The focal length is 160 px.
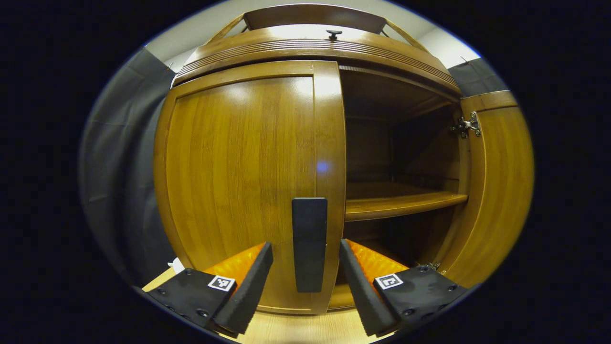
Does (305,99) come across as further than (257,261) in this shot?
Yes

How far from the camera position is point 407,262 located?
30.8 centimetres

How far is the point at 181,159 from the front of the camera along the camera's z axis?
16.3 cm

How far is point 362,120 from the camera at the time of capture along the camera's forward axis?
0.50 meters

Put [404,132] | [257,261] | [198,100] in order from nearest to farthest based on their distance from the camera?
[257,261]
[198,100]
[404,132]

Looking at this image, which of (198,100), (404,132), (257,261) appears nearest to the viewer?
(257,261)

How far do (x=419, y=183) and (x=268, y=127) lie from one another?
410mm

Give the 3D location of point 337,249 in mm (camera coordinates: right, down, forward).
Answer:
(42, 109, 170)

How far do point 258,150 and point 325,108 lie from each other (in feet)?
0.31

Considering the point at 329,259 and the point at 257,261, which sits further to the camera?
the point at 329,259

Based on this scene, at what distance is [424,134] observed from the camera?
1.013 ft

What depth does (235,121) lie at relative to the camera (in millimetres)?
162

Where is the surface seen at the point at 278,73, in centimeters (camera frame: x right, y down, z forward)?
(-3.3, -14.7, 15.5)

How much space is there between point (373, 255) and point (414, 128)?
43.8cm

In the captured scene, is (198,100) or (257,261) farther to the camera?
(198,100)

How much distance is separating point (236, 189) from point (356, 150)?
1.456 feet

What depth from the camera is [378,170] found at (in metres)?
0.51

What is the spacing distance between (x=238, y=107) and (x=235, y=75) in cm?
6.1

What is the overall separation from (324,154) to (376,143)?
42.4 centimetres

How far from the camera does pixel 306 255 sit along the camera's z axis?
0.14 m

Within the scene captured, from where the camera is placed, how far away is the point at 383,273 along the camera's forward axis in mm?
72

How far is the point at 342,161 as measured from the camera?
167 millimetres

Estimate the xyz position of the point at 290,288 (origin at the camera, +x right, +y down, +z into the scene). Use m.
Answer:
(-0.023, 0.212, 0.181)
